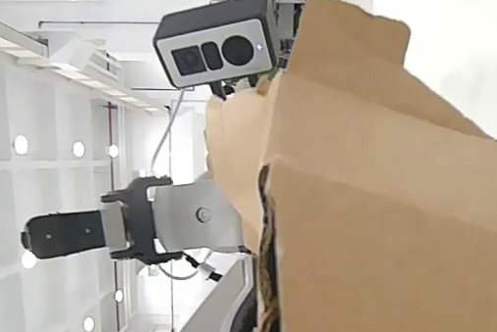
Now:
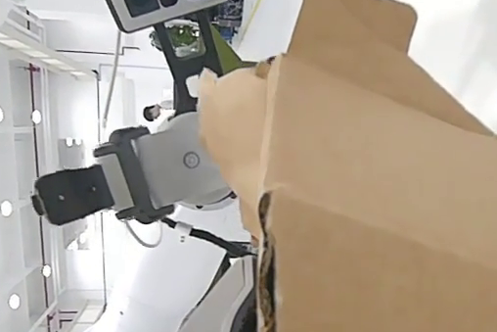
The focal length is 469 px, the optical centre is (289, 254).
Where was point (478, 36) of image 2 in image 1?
out of view
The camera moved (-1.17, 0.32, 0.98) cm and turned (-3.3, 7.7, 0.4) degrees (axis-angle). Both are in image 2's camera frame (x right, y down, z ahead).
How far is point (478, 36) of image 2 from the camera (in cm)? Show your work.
Same point in image 1: out of view, so can't triangulate
Depth ≈ 28.5 cm
